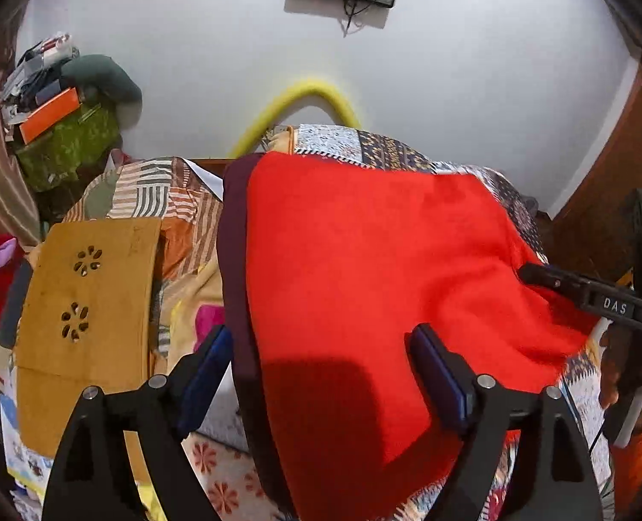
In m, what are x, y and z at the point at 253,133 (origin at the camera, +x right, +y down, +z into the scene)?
(-0.312, -0.589, 1.096)

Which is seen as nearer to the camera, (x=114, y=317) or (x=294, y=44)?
(x=114, y=317)

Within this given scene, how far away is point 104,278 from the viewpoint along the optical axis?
14.49 inches

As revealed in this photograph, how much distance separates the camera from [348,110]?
3.452 ft

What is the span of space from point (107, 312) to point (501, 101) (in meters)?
1.721

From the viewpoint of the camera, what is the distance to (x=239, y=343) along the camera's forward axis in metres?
0.132

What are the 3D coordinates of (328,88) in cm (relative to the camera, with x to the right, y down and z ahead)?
(3.1, -74.9, 97.4)

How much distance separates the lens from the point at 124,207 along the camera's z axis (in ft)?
1.764

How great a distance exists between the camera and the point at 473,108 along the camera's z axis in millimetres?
1015

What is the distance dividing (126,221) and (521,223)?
952 mm

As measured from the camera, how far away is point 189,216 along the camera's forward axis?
600 millimetres

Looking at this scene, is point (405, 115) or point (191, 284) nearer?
point (191, 284)

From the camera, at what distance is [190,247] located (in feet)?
1.832

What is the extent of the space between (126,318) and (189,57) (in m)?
1.063

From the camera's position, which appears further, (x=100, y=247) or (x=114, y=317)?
(x=100, y=247)

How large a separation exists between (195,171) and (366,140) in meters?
0.440

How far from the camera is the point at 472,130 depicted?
3.689ft

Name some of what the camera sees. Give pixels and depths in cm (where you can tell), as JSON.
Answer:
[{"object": "large red garment", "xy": [364, 261]}, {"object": "wooden lap table", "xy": [86, 304]}, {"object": "quilted bed", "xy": [385, 150], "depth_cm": 49.9}, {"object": "folded maroon garment", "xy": [234, 257], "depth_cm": 16.3}]
